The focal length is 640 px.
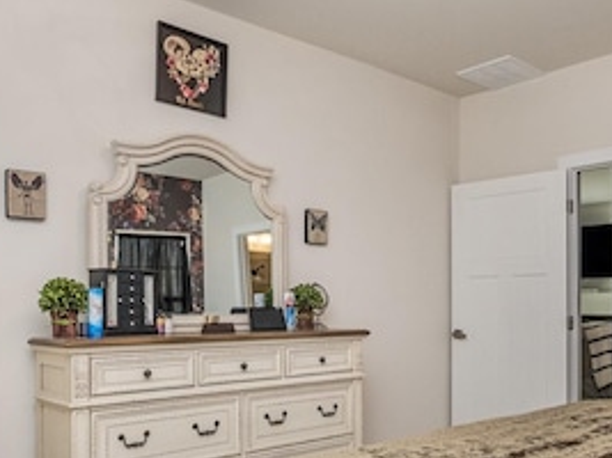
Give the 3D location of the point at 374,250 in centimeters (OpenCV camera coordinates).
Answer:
(45, 15, 406)

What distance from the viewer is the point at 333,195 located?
154 inches

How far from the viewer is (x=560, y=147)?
4.03 meters

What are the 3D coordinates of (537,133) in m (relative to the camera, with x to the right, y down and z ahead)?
(1.54, -0.62, 4.19)

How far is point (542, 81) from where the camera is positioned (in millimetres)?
4192

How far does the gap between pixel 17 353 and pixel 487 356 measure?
278 centimetres

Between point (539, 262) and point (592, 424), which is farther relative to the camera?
point (539, 262)

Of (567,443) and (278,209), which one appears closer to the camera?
(567,443)

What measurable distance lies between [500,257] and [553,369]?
0.82 metres

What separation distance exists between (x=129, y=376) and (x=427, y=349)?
2.31m

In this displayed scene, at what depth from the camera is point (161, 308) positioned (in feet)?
9.95

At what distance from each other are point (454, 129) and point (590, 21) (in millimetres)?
1413

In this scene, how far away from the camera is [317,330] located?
126 inches

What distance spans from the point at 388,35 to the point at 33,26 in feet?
5.86

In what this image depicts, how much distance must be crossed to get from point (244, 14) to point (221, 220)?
1.10 m

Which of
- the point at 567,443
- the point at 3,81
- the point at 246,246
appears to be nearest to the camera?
the point at 567,443

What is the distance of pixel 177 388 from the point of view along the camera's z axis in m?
2.68

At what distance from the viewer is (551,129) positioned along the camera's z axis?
4108 mm

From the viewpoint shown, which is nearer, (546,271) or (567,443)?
(567,443)

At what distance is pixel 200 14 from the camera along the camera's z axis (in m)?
3.48

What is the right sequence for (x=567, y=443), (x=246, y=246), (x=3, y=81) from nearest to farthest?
(x=567, y=443)
(x=3, y=81)
(x=246, y=246)

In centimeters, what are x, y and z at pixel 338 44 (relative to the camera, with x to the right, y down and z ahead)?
(21, -106, 388)

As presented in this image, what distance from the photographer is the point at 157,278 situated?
3.05 m
